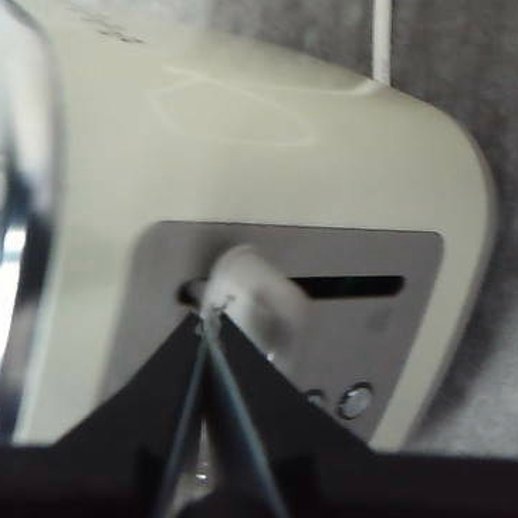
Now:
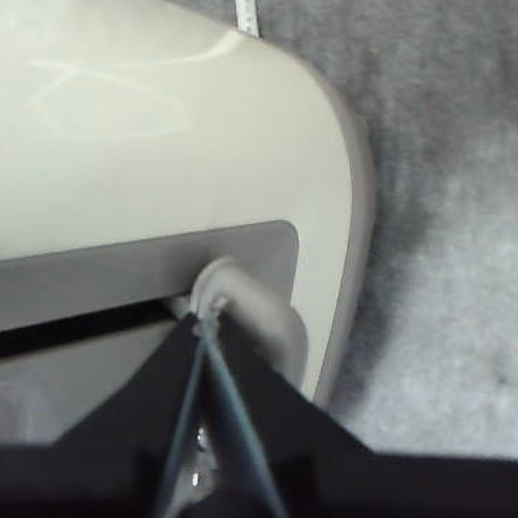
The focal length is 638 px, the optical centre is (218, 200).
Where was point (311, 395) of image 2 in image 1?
[423, 391]
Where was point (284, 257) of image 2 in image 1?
[424, 265]
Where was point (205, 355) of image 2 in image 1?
on the gripper
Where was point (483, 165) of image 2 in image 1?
out of view
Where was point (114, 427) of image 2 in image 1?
on the gripper
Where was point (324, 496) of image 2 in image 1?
on the gripper
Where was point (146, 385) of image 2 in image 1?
on the gripper
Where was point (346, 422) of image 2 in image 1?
[445, 425]
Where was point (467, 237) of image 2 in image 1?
out of view
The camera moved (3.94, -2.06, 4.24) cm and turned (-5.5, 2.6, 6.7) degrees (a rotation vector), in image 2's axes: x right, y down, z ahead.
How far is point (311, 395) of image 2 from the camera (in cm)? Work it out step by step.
Same point in image 1: (423, 391)
Lens distortion: small
Corrected for the turn = (423, 391) rotated by (5.5, -2.6, -6.7) degrees = (404, 301)
Disparity in y = 301 - 395 = -94 px
Pixels from centre = 301 - 200 = 101 px
Depth = (focal length × move down - pixels from centre × move ahead) / disparity = (638 × (-2.06) - 101 × 4.24) / (-94) = (-1314.28 - 428.24) / (-94) = -1742.52 / (-94) = 18.5 cm
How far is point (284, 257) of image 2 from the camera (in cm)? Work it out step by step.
Same point in image 1: (424, 265)
Lens distortion: small
Corrected for the turn = (424, 265) rotated by (5.5, -2.6, -6.7) degrees = (394, 181)
Disparity in x = 394 - 284 = 110 px
Pixels from centre = 394 - 218 = 176 px
Depth = (focal length × move right - pixels from centre × move ahead) / disparity = (638 × 3.94 - 176 × 4.24) / 110 = (2513.72 - 746.24) / 110 = 1767.48 / 110 = 16.1 cm
